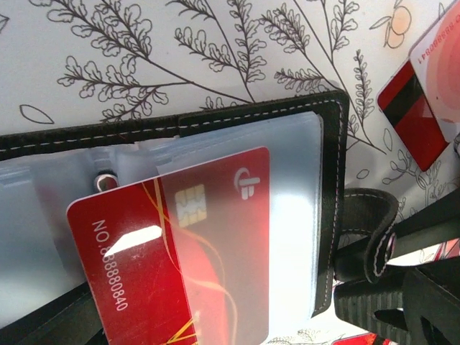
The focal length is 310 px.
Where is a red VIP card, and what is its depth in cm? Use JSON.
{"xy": [169, 231], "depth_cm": 8.3}
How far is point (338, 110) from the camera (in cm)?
10.4
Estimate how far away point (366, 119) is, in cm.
11.8
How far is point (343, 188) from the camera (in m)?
0.116
